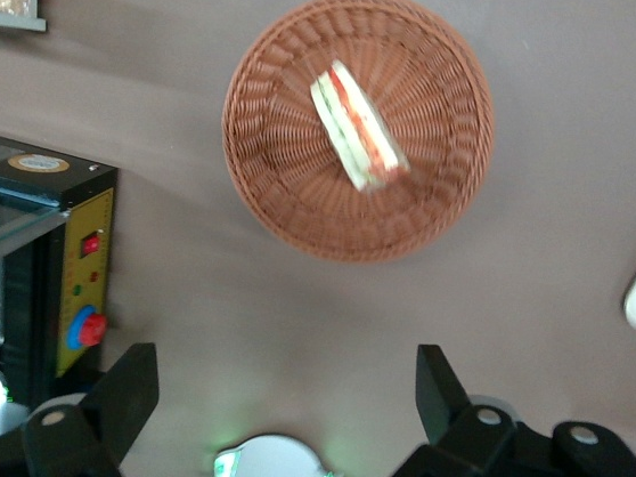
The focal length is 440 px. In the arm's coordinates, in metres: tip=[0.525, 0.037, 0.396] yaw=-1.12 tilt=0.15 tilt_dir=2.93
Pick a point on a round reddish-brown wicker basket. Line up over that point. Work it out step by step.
Round reddish-brown wicker basket: pixel (276, 194)
Where the gripper would land: (341, 163)
Gap right in the image ≈ -0.078 m
Gap up in the image ≈ -0.038 m
Image right, in the arm's axes = (cos(yaw), sin(yaw)) = (cos(-1.12), sin(-1.12)) = (0.436, -0.900)
Image up, in the arm's axes = (-sin(yaw), cos(yaw)) = (0.900, 0.436)
Move = gap right × image right + gap up × image up = -0.078 × (0.436, -0.900) + (-0.038) × (0.900, 0.436) = (-0.068, 0.054) m
Goal = tip + move = (0.525, 0.037) + (-0.068, 0.054) = (0.457, 0.091) m
Length of the move = √((-0.068)² + 0.054²) = 0.087 m
Already lined up (within 0.02 m)? 0.087 ≥ 0.02, so no
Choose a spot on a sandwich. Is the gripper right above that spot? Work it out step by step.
Sandwich: pixel (353, 130)
Where the gripper would land: (341, 163)
Gap right in the image ≈ 0.016 m
Gap up in the image ≈ 0.048 m
Image right, in the arm's axes = (cos(yaw), sin(yaw)) = (cos(-1.12), sin(-1.12)) = (0.436, -0.900)
Image up, in the arm's axes = (-sin(yaw), cos(yaw)) = (0.900, 0.436)
Move = gap right × image right + gap up × image up = 0.016 × (0.436, -0.900) + 0.048 × (0.900, 0.436) = (0.050, 0.007) m
Goal = tip + move = (0.525, 0.037) + (0.050, 0.007) = (0.575, 0.044) m
Length of the move = √(0.050² + 0.007²) = 0.050 m
Lined up (within 0.02 m)? 0.050 ≥ 0.02, so no
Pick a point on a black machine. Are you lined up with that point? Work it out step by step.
Black machine: pixel (25, 260)
Where the gripper would land: (341, 163)
Gap right in the image ≈ -0.326 m
Gap up in the image ≈ -0.083 m
Image right, in the arm's axes = (cos(yaw), sin(yaw)) = (cos(-1.12), sin(-1.12)) = (0.436, -0.900)
Image up, in the arm's axes = (-sin(yaw), cos(yaw)) = (0.900, 0.436)
Move = gap right × image right + gap up × image up = -0.326 × (0.436, -0.900) + (-0.083) × (0.900, 0.436) = (-0.217, 0.257) m
Goal = tip + move = (0.525, 0.037) + (-0.217, 0.257) = (0.308, 0.294) m
Length of the move = √((-0.217)² + 0.257²) = 0.336 m
Lined up (within 0.02 m)? 0.336 ≥ 0.02, so no
